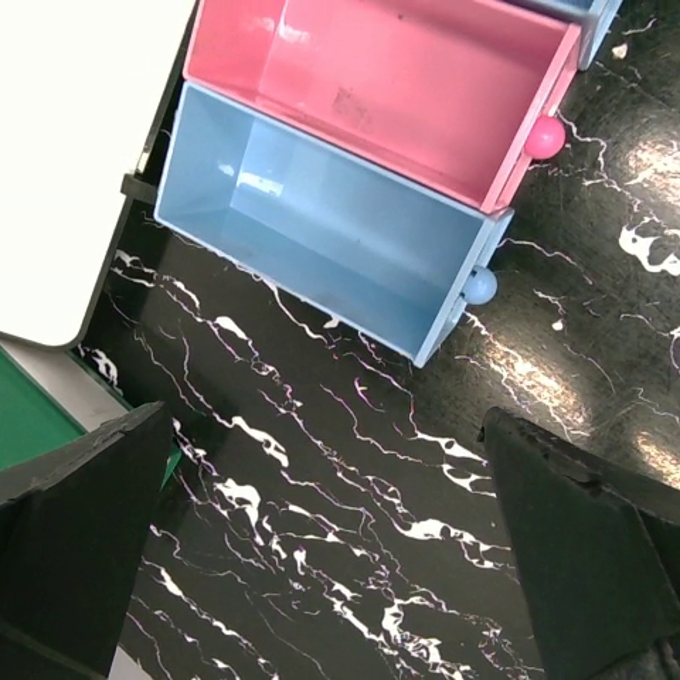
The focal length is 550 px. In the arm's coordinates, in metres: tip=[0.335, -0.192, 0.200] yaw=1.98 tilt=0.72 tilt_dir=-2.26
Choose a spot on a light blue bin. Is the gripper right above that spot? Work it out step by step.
Light blue bin: at (380, 251)
Where the gripper would land: (422, 334)
Gap right in the image ≈ -0.043 m
Gap up in the image ≈ 0.032 m
Image right, in the arm's axes = (cos(yaw), sin(yaw)) = (cos(1.98), sin(1.98)) = (-0.398, 0.917)
Image up, in the arm's axes = (-sin(yaw), cos(yaw)) = (-0.917, -0.398)
Move = gap right * image right + gap up * image up = -0.043 * (-0.398, 0.917) + 0.032 * (-0.917, -0.398) = (-0.012, -0.052) m
New position = tip + move = (0.335, -0.192) + (-0.012, -0.052) = (0.323, -0.244) m
Length of the move = sqrt((-0.012)^2 + (-0.052)^2) = 0.053 m
Lined up (within 0.02 m)? 0.053 >= 0.02, so no
